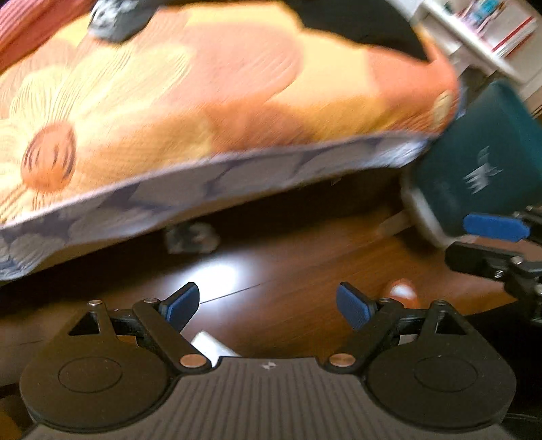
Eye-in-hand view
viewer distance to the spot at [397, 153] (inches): 13.2
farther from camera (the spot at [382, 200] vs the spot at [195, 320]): spot at [382, 200]
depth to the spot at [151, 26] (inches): 8.0
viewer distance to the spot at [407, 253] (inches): 24.0
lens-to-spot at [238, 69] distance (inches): 7.9
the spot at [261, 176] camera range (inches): 10.5
